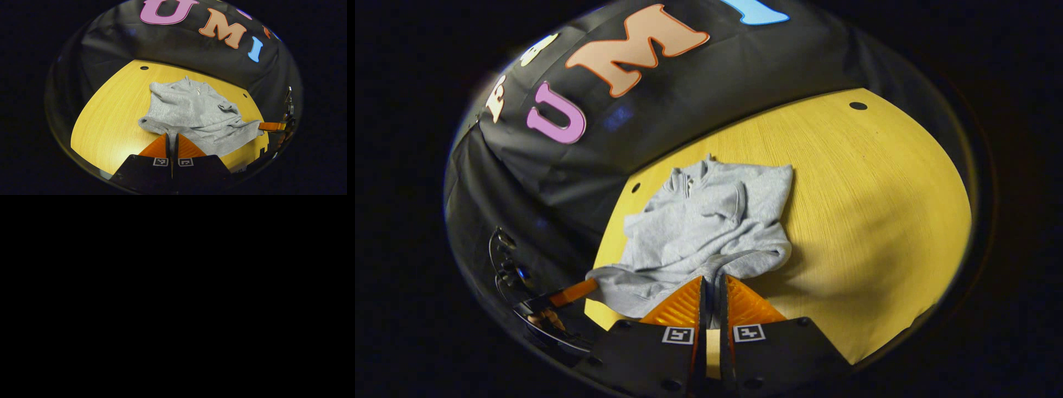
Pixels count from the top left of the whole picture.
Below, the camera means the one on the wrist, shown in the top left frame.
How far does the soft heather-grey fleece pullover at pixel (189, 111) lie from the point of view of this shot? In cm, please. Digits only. 26.6
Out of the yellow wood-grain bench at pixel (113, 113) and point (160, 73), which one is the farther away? point (160, 73)
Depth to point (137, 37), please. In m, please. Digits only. 0.334
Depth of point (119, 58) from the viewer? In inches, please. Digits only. 16.5
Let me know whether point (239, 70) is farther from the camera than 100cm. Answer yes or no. No.
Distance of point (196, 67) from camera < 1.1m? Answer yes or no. Yes.
